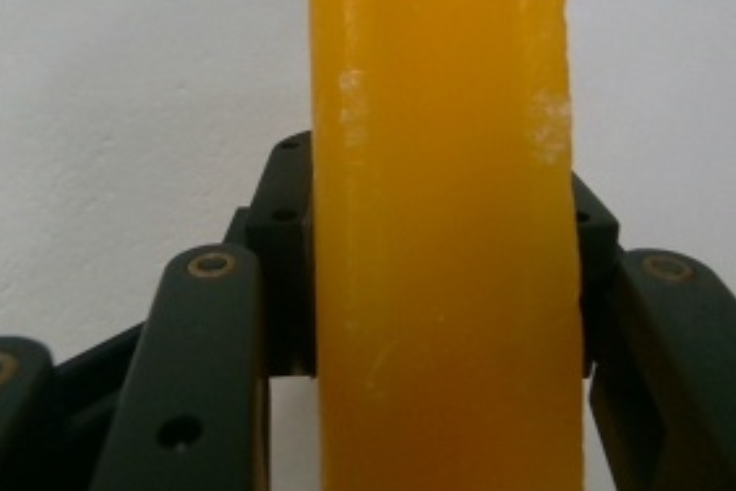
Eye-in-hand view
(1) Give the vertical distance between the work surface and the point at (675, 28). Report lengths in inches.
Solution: Relative to the work surface, the height of the point at (675, 28) is 0.0 inches.
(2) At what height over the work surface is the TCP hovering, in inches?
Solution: To bring its tips level with the work surface, the hand must descend 1.7 inches.
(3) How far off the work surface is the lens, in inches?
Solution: The camera is 5.9 inches above the work surface.
